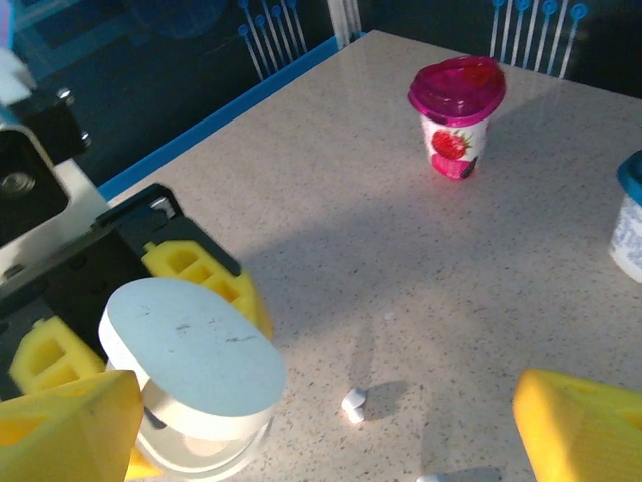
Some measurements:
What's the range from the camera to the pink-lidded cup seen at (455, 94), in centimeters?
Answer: 38.6 centimeters
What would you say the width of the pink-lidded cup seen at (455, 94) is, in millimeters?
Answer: 89 millimeters
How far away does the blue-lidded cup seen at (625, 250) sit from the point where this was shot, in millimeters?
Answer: 332 millimeters
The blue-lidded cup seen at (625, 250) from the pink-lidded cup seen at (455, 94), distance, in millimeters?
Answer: 206 millimeters
